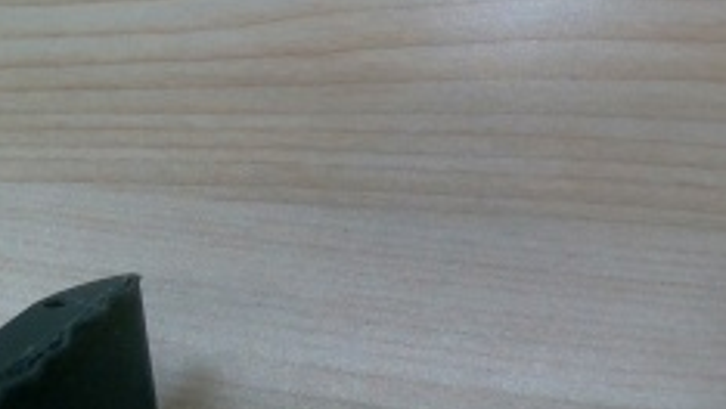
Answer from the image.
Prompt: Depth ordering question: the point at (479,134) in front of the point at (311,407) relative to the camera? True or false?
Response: false

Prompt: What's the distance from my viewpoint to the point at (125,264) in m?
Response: roughly 0.112 m

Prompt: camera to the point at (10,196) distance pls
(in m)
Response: roughly 0.120 m

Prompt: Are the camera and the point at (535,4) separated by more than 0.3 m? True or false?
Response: false

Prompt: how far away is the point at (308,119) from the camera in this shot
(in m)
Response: roughly 0.124 m

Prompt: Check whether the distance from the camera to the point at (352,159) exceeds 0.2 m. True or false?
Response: false

